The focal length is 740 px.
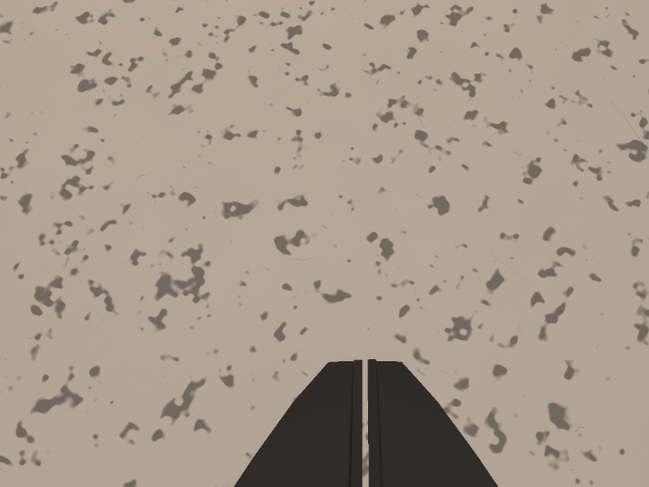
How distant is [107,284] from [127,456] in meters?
0.065

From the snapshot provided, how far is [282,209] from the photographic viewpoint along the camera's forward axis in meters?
0.298

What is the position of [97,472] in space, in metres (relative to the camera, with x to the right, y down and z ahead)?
(-0.077, 0.078, 0.258)

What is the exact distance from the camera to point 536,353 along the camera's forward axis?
0.892 feet

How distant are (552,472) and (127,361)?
0.513ft

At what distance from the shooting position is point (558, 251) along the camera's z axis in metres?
0.289

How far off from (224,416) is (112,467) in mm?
41

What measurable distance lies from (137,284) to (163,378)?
0.039m

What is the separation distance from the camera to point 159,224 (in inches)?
11.65

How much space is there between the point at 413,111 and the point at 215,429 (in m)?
0.154

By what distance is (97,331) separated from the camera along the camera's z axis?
278mm

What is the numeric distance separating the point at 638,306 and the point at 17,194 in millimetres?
248

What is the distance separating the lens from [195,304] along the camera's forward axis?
282 millimetres

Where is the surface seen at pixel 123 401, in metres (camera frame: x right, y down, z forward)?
(-0.071, 0.056, 0.268)

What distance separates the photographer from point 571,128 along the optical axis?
0.312 meters

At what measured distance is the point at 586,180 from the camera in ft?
0.990

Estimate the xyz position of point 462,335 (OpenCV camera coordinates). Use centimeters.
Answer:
(5.2, 3.4, 27.5)

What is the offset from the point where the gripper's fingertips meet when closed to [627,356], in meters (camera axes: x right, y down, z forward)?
(0.105, 0.018, 0.131)

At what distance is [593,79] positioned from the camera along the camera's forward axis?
322 millimetres
